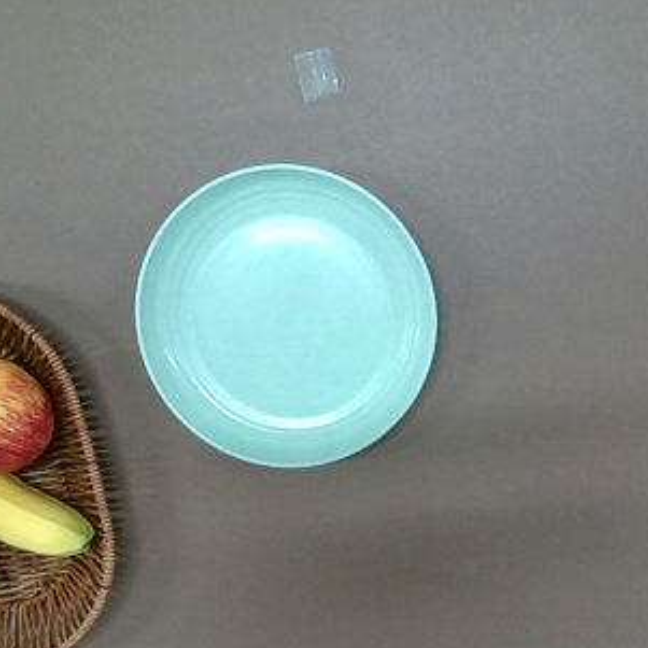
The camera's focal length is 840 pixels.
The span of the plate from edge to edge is 19.9 centimetres.
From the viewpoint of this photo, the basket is 60.6 centimetres away.
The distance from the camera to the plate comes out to 56.2 centimetres.
